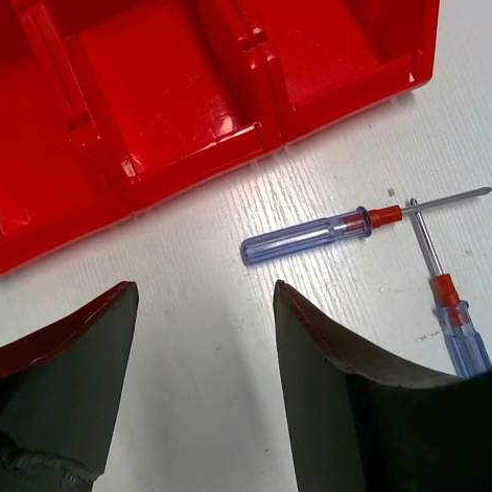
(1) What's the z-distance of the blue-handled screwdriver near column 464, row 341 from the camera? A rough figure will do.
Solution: Around 30 cm.
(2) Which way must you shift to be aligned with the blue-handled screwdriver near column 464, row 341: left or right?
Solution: Right.
